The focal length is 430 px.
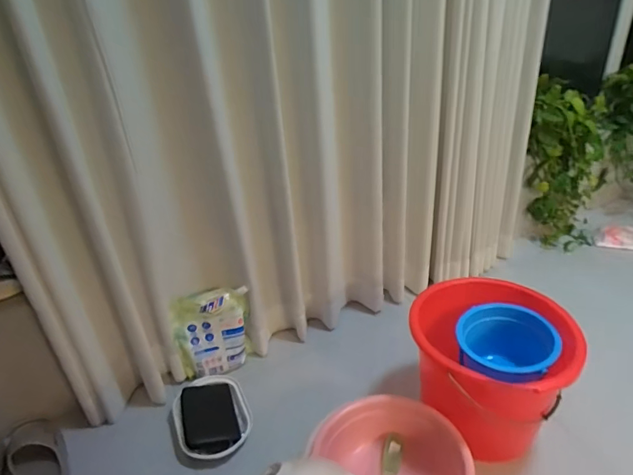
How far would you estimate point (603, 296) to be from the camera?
1.74 meters

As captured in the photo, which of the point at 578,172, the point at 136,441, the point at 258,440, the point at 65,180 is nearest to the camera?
the point at 65,180

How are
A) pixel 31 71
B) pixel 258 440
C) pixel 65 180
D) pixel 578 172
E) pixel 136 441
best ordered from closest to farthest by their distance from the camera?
pixel 31 71 → pixel 65 180 → pixel 136 441 → pixel 258 440 → pixel 578 172

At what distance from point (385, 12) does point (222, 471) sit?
4.282ft

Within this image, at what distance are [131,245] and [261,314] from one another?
415mm

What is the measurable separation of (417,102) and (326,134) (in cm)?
27.2

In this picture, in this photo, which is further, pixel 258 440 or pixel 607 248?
pixel 607 248

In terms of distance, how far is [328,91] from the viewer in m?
1.11

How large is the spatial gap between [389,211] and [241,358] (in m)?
0.61

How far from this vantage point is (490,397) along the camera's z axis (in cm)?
80.8

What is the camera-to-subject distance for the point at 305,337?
4.409ft

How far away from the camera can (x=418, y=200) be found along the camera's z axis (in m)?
1.32

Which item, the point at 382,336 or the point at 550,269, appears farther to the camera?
the point at 550,269

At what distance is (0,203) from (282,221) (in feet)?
2.04

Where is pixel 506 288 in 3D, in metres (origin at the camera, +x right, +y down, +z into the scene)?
(0.430, 0.115, 0.973)

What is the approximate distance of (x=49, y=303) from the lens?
104.3 centimetres

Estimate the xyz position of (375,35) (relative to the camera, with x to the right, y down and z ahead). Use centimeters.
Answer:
(14.5, -49.5, 105.3)

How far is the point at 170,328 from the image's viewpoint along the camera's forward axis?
45.20 inches

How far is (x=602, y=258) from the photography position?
1.69m

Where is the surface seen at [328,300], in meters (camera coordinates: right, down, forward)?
(0.039, 0.195, 1.331)

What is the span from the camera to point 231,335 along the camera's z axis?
1.18m

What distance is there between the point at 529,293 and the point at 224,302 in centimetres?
75.1

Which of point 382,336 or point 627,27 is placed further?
point 627,27
